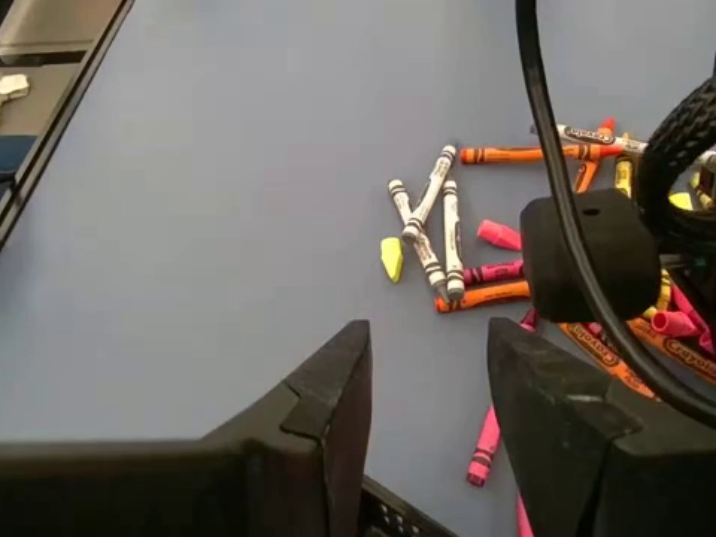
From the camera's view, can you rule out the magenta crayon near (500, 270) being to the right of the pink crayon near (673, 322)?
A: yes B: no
A: yes
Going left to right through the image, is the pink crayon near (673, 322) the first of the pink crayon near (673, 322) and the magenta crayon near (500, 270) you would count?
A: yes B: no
B: no
